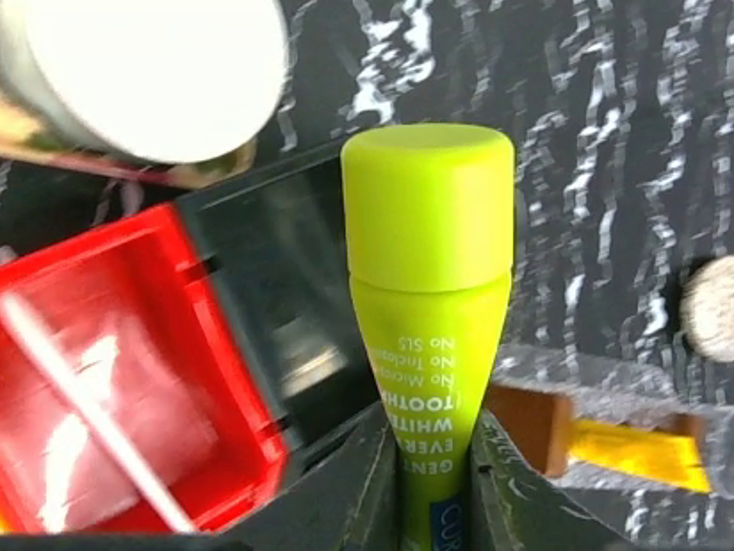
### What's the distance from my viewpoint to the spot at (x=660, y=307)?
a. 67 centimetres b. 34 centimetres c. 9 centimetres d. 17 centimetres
a. 67 centimetres

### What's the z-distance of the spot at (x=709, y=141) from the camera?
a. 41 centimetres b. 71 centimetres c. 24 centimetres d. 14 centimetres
b. 71 centimetres

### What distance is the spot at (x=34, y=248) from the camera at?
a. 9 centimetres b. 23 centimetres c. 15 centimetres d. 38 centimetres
d. 38 centimetres

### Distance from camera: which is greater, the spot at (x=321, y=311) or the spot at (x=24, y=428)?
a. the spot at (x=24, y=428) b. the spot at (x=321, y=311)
b. the spot at (x=321, y=311)

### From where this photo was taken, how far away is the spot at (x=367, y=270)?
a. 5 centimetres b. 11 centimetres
b. 11 centimetres

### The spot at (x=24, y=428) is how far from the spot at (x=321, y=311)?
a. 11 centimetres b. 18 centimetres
b. 18 centimetres

